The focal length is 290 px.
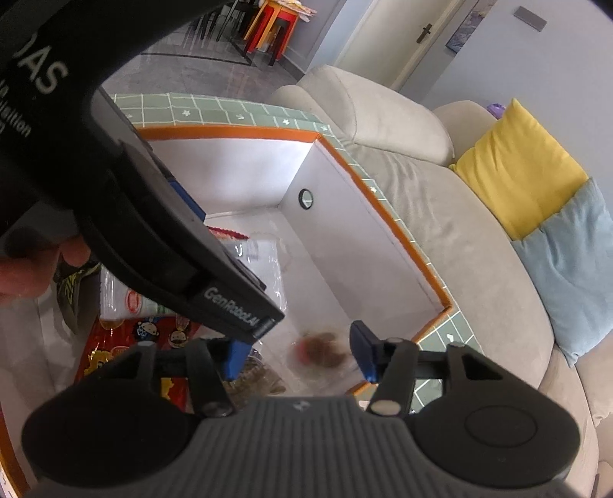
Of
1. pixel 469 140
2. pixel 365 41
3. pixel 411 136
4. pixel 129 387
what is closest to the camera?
pixel 129 387

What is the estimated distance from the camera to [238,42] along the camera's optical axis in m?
2.017

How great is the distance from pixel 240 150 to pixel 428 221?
0.416m

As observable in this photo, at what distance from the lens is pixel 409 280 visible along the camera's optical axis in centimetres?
23.3

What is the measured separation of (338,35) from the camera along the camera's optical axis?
167.4cm

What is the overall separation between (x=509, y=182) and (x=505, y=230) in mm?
165

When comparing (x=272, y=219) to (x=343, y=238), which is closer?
(x=343, y=238)

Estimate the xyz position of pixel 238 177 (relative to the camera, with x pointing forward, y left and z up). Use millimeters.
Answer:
(272, 63, 79)

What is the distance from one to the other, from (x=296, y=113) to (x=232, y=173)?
1.218ft

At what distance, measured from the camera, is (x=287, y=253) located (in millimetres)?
314

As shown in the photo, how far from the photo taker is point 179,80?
1.316 metres

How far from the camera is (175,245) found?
5.8 centimetres

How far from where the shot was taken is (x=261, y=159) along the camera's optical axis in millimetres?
266

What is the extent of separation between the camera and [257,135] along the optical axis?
0.236 metres

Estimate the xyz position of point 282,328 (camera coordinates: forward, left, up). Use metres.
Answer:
(0.261, 0.018, -0.065)

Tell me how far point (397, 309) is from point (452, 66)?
1.492 meters

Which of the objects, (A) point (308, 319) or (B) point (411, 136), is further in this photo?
(B) point (411, 136)

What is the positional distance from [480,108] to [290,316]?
47.61 inches

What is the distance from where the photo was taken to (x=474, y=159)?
2.715 ft

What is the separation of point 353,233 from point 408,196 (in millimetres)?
342

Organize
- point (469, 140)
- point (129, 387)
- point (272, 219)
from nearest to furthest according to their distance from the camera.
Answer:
point (129, 387)
point (272, 219)
point (469, 140)

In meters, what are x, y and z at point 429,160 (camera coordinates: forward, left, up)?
(0.852, -0.424, 0.325)

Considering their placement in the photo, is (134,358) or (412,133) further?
(412,133)
